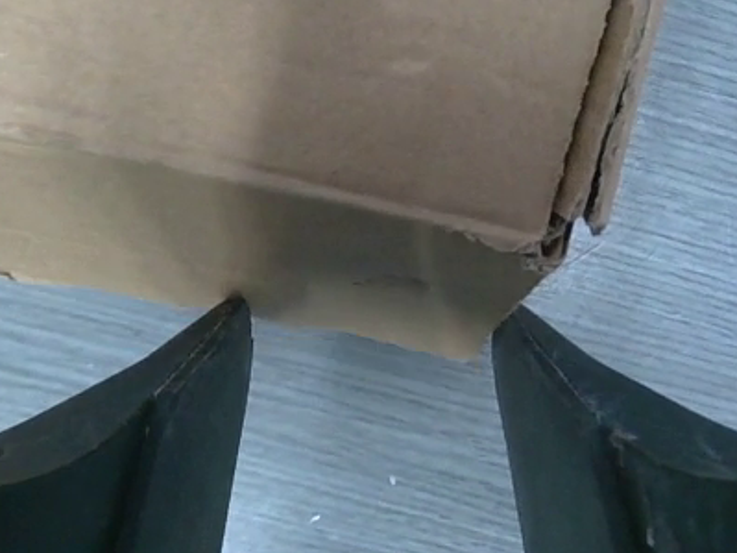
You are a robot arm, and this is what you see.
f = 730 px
1. Length of the straight line joining pixel <721, 26> and pixel <170, 17>?
(A) 18.1 cm
(B) 7.4 cm
(C) 28.5 cm
(D) 11.6 cm
(D)
2. Which sits in front relative to the camera, pixel <355, 370> or pixel <606, 378>?
(A) pixel <606, 378>
(B) pixel <355, 370>
(A)
3. What's the depth to pixel <481, 515>?
(A) 9.3 cm
(B) 19.2 cm
(C) 13.4 cm
(D) 6.5 cm
(B)
4. Could you figure out which of pixel <307, 459> and pixel <551, 424> is farther away?
(A) pixel <307, 459>
(B) pixel <551, 424>
(A)
